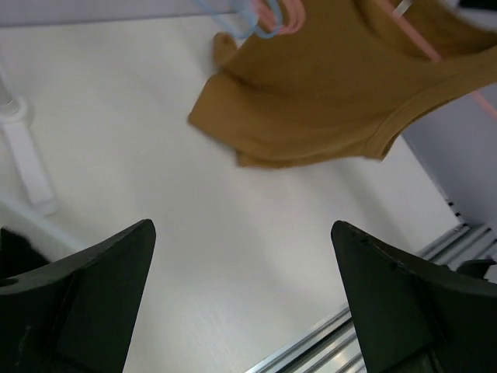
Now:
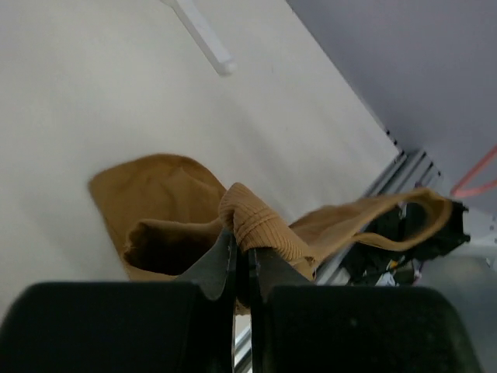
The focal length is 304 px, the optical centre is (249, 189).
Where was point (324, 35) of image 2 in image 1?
hidden
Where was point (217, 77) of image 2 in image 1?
hidden
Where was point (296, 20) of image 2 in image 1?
hidden
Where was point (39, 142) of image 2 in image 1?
[169, 173]
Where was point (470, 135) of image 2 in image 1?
out of view
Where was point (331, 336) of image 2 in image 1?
on the gripper
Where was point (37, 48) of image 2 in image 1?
[177, 111]
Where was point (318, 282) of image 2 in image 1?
on the gripper
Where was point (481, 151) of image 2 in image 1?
out of view
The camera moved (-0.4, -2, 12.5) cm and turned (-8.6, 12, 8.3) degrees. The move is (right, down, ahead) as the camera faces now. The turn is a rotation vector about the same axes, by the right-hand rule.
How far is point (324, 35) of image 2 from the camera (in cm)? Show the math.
Match in image 1: hidden, so can't triangulate
Depth by eye ≈ 73.7 cm
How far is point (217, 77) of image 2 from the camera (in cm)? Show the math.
Match in image 1: hidden, so can't triangulate
Depth by eye ≈ 51.5 cm
